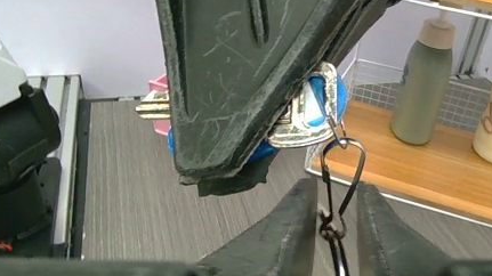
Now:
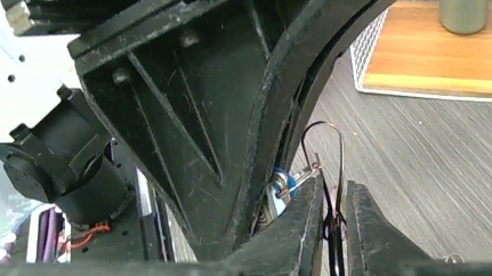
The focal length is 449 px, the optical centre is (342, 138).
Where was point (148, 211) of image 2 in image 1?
[61, 240]
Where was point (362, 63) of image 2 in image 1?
[315, 146]
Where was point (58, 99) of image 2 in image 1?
[18, 94]
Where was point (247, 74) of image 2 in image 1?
hidden
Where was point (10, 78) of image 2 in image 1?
out of view
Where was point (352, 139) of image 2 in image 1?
hidden
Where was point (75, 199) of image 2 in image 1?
out of view
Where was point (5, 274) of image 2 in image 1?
on the gripper
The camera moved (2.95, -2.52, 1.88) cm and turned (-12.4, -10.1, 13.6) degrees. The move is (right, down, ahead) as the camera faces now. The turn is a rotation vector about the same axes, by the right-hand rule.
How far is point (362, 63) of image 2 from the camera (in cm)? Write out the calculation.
Match in image 1: (315, 146)
Lens distortion: small
Without the rotation = (315, 146) rotated by (12.4, 10.1, -13.6) degrees = (385, 45)
Disparity in x = 385 − 362 = 23 px
Pixels from centre = 385 − 342 = 43 px
Depth = (focal length × move right − pixels from centre × move ahead) / disparity = (449 × 2.95 − 43 × 1.88) / 23 = (1324.55 − 80.84) / 23 = 1243.71 / 23 = 54.1 cm
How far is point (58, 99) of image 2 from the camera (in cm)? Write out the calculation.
Match in image 1: (18, 94)
Lens distortion: small
Without the rotation = (18, 94) rotated by (12.4, 10.1, -13.6) degrees = (107, 67)
Disparity in x = 107 − 58 = 49 px
Pixels from centre = 107 − 342 = -235 px
Depth = (focal length × move right − pixels from centre × move ahead) / disparity = (449 × 2.95 − (-235) × 1.88) / 49 = (1324.55 − (-441.8)) / 49 = 1766.35 / 49 = 36.0 cm
